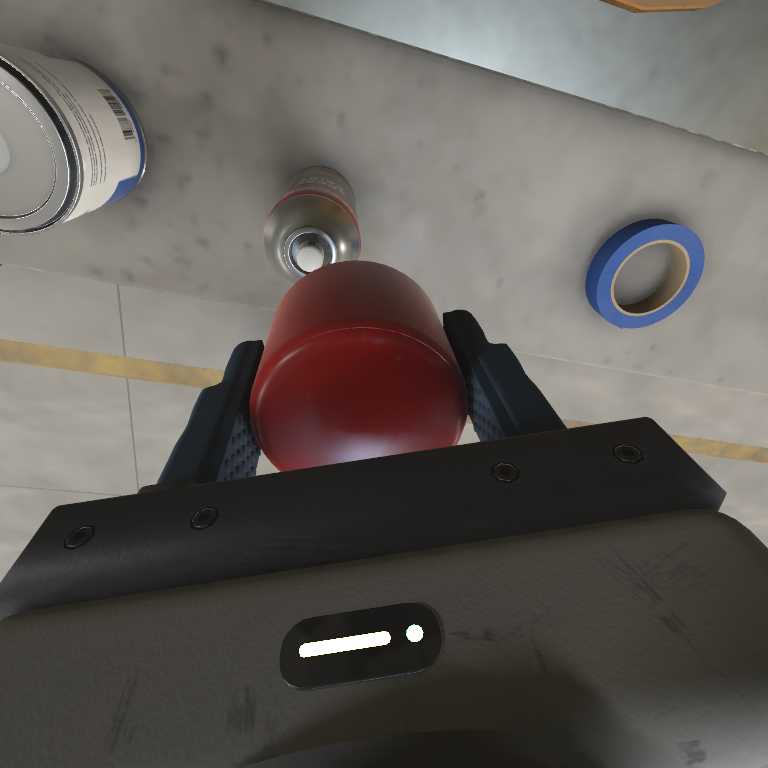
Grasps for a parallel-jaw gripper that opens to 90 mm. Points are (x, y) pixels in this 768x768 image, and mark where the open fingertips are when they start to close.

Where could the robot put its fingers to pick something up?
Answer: [[655, 252], [685, 214]]

